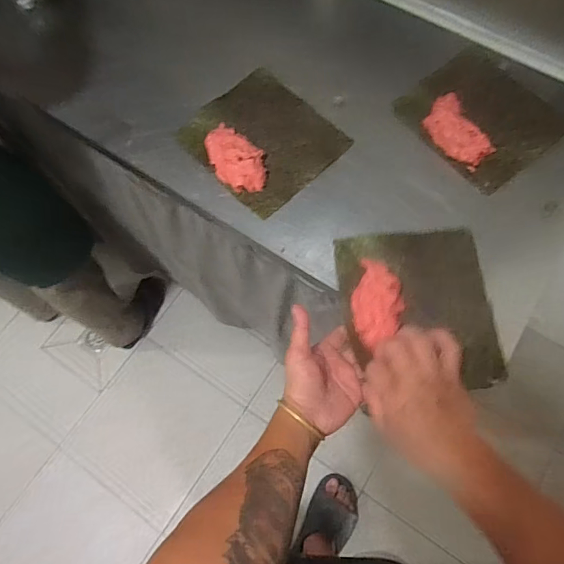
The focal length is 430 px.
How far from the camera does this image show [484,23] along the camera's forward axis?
0.729 metres

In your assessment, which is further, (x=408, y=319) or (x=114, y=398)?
(x=114, y=398)

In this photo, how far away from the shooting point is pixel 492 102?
25.25 inches

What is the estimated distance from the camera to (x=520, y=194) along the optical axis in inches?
22.81

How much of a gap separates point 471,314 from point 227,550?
0.382 meters

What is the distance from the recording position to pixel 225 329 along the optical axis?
1.339m

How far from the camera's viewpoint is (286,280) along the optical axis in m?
0.709

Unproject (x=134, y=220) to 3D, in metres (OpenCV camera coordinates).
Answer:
(-0.325, -0.136, 0.956)

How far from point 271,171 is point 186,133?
0.489 feet

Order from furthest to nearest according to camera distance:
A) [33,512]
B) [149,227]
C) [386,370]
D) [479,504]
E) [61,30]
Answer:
1. [33,512]
2. [149,227]
3. [61,30]
4. [386,370]
5. [479,504]

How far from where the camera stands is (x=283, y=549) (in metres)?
0.377

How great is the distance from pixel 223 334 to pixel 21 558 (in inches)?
32.11

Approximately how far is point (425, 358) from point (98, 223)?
979 millimetres

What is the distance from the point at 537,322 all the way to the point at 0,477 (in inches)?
63.45

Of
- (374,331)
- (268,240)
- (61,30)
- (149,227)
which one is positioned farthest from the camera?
(149,227)

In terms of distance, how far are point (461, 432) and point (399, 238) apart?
0.261 meters

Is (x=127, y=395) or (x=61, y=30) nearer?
(x=61, y=30)

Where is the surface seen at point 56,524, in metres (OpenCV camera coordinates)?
(-0.636, 0.684, 1.222)

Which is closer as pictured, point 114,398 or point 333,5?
point 333,5

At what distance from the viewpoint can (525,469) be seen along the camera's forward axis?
1.258 metres

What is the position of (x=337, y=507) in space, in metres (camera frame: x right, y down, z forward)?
(0.145, 0.593, 1.142)

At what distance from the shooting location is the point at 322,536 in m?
1.116

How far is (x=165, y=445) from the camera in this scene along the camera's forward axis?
1.241 meters
